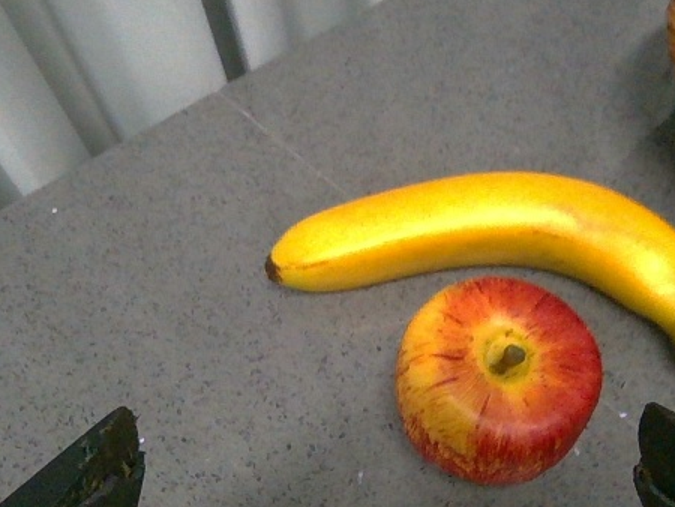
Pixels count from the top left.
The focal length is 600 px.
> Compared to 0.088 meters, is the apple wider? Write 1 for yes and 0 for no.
0
